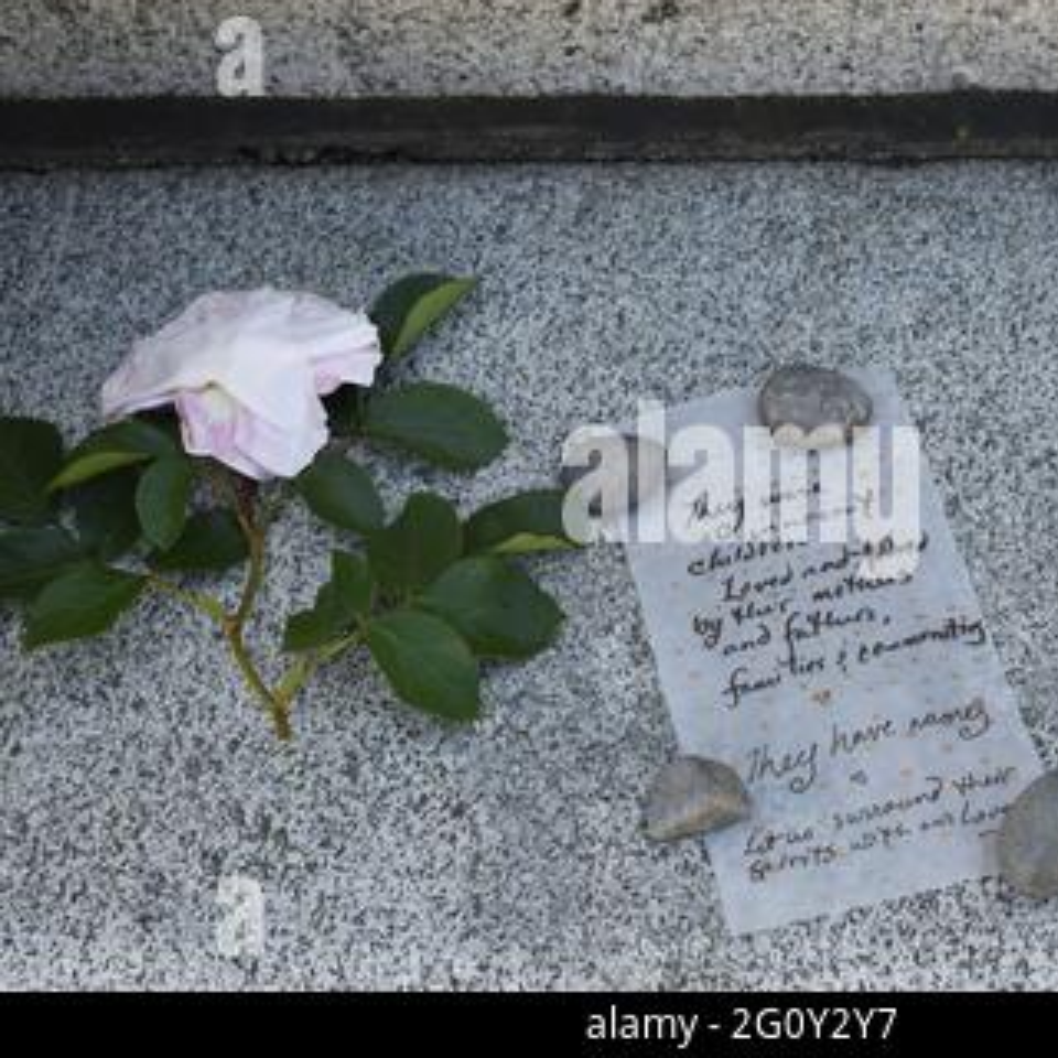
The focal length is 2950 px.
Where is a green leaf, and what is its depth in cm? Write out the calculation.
Pixel: (438, 424)
Endpoints: (368, 408), (504, 441)
Size in pixels = √((504 − 368)² + (441 − 408)²) = 140 px
True size ≈ 4.9 cm
Depth = focal length × true size ÷ size in pixels = 2950 × 4.9 ÷ 140 = 103.3 cm
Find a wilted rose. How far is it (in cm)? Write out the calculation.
Pixel: (249, 375)
Endpoints: (104, 398), (378, 355)
Size in pixels = √((378 − 104)² + (398 − 355)²) = 277 px
True size ≈ 9.6 cm
Depth = focal length × true size ÷ size in pixels = 2950 × 9.6 ÷ 277 = 102.2 cm
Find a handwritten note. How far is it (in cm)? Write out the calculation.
Pixel: (834, 692)
Endpoints: (722, 395), (907, 891)
Size in pixels = √((907 − 722)² + (891 − 395)²) = 529 px
True size ≈ 17.6 cm
Depth = focal length × true size ÷ size in pixels = 2950 × 17.6 ÷ 529 = 98.1 cm
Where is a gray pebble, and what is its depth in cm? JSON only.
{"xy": [1056, 831], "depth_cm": 93.2}
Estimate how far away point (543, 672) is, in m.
0.995
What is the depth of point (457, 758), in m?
0.975
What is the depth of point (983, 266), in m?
1.107
